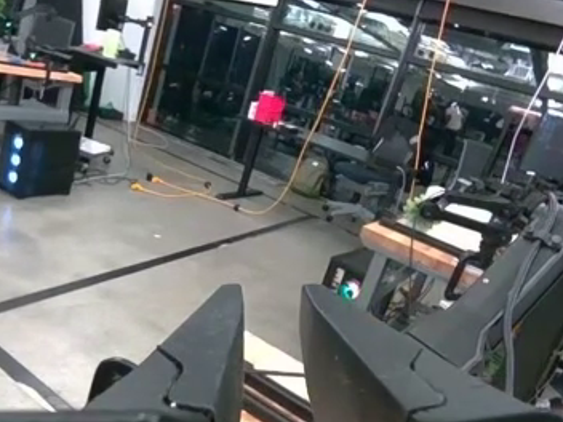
Depth estimate for the surface at 335,368, please. Give it in meters. 0.08 metres
Farther one, the surface at 498,232 or the surface at 162,390? the surface at 498,232
Report the depth value at the surface at 437,296. Give it in meters. 3.16 metres
Less than 5.9 metres between the lens and the surface at 235,227? Yes or no? yes
Is the surface at 375,109 out past 8 metres from the camera? Yes or no? no
From the camera, how far is the surface at 66,398 in meters? 1.81 metres
How much distance lies between the surface at 375,109 and the surface at 235,227, point to point in meters? 1.88 metres
distance the surface at 66,398 and the surface at 437,296
Give it in meters. 2.17 metres
